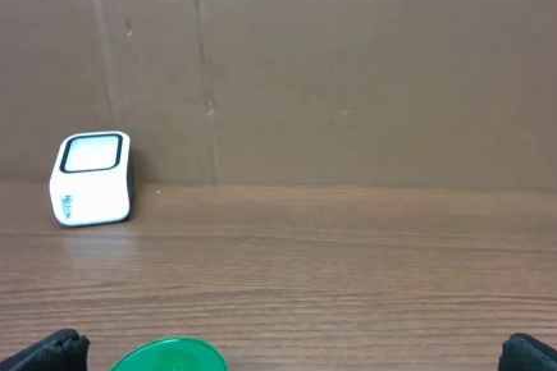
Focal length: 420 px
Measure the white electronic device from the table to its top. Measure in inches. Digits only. 3.5
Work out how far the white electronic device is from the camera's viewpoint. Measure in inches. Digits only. 19.9
